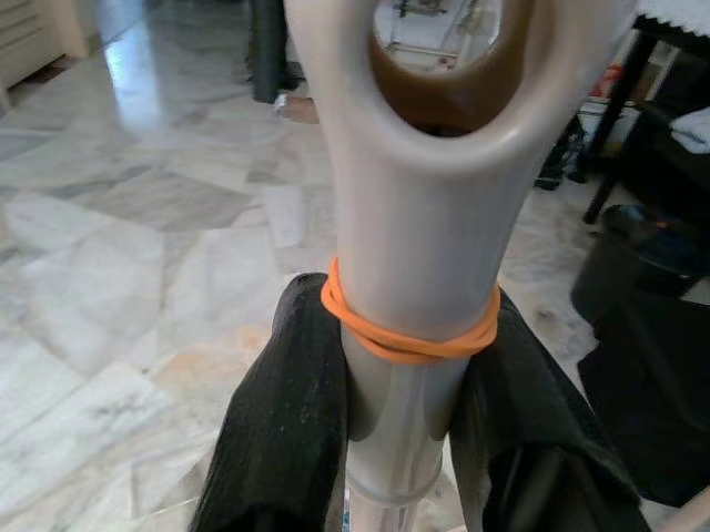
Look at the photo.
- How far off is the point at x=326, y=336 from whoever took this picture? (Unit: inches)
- about 2.8 in
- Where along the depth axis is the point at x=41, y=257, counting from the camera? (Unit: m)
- about 1.168 m
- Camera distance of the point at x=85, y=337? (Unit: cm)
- about 99.8 cm
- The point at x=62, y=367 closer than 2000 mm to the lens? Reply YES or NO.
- YES
